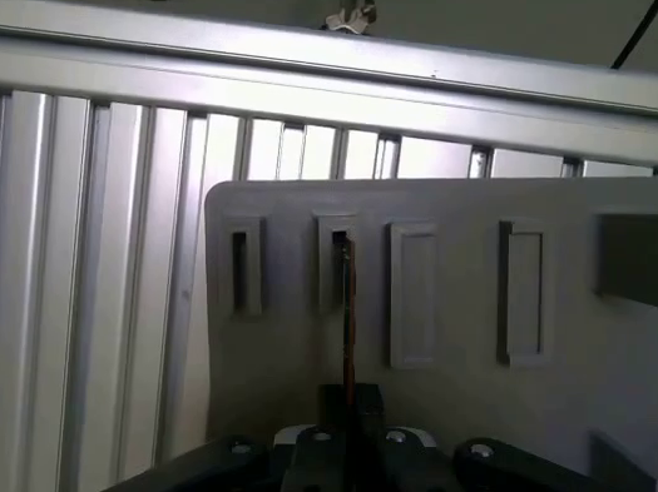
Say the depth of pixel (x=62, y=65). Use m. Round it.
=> around 0.19 meters
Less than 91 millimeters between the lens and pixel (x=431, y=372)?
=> no
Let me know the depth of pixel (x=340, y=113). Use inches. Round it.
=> around 8 inches
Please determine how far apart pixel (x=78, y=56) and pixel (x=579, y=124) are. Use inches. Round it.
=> around 8 inches
